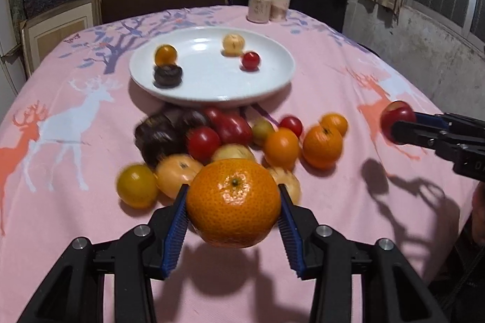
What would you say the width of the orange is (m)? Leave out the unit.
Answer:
0.044
